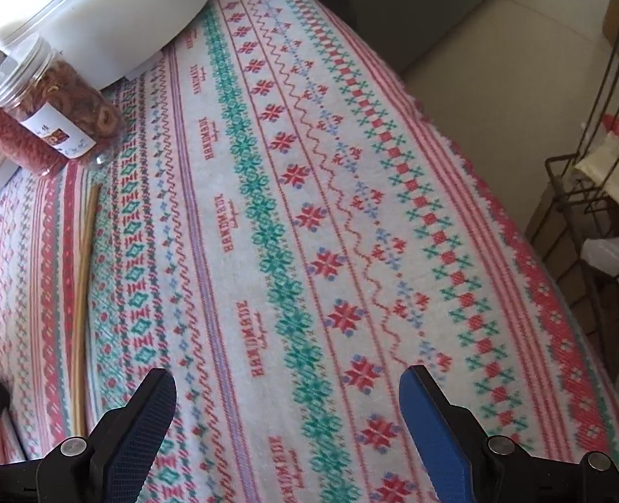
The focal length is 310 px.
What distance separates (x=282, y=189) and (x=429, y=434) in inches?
6.27

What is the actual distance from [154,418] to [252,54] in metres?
0.28

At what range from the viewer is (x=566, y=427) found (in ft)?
0.40

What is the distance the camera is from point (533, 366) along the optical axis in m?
0.14

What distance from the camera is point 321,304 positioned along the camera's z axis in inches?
7.09

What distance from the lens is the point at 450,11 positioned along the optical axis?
1.829ft

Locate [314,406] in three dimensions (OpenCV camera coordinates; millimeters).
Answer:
(3, 73, 161)

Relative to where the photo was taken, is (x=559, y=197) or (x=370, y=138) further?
(x=559, y=197)

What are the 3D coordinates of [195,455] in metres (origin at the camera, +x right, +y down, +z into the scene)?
(-0.060, 0.108, 0.165)

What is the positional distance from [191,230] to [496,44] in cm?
79.4

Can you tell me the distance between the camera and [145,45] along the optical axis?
27.2 cm

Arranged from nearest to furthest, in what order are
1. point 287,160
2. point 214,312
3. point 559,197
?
1. point 214,312
2. point 287,160
3. point 559,197

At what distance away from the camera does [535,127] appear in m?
0.55

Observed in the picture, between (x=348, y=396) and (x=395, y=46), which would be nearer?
(x=348, y=396)

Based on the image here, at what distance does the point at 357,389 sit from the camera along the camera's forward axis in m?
0.16

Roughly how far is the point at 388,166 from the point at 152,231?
15.5 centimetres

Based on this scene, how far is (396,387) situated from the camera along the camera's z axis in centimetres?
15.5

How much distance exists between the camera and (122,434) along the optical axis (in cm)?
7.1

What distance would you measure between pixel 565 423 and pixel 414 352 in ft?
0.28

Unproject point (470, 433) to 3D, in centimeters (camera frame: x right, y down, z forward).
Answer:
(4.0, 4.4, 7.6)

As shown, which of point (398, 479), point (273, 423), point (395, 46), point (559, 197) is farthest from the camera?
point (395, 46)

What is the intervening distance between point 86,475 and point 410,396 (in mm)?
92

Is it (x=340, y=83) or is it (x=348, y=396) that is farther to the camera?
(x=340, y=83)
